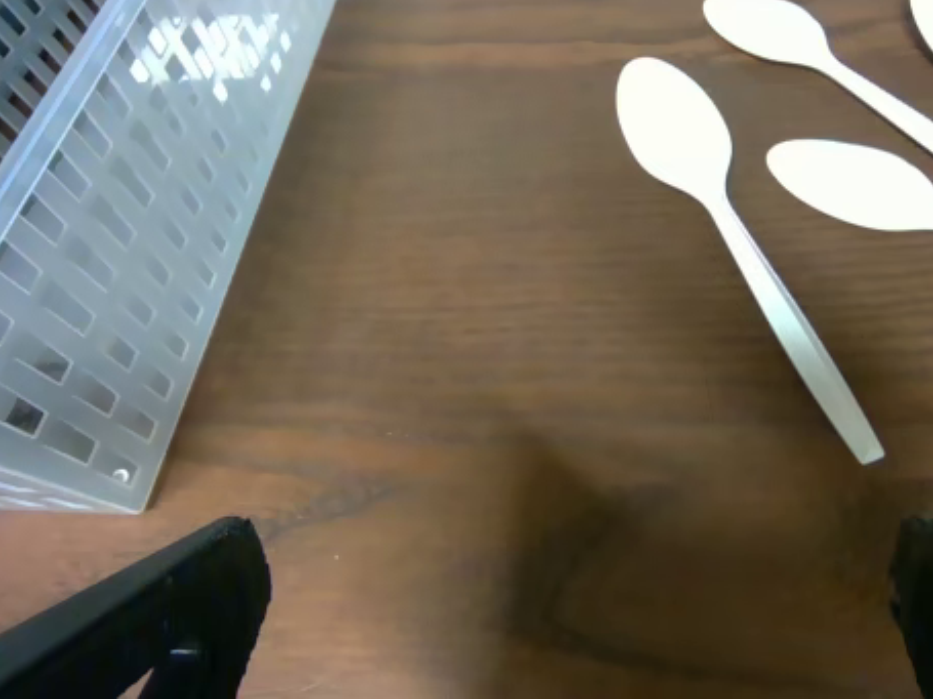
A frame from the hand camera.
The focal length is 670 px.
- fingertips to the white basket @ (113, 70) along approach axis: 12cm.
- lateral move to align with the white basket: Left: 12cm.
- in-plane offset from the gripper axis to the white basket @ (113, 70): Left: 12cm, then up: 6cm.
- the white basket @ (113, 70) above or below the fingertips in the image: Above.
